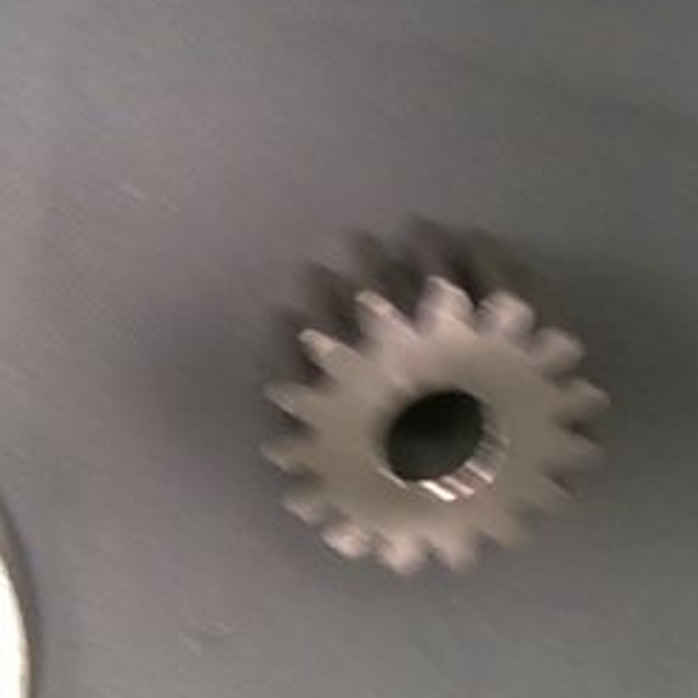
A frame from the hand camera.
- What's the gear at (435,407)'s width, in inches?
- 1.7 in.
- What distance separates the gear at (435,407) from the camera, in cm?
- 15.0 cm.
